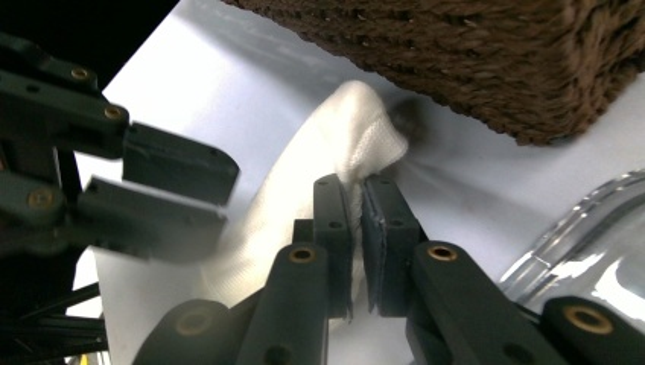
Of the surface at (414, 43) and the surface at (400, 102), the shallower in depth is the surface at (414, 43).
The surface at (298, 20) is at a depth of 17 cm.
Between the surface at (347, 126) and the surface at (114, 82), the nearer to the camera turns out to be the surface at (347, 126).
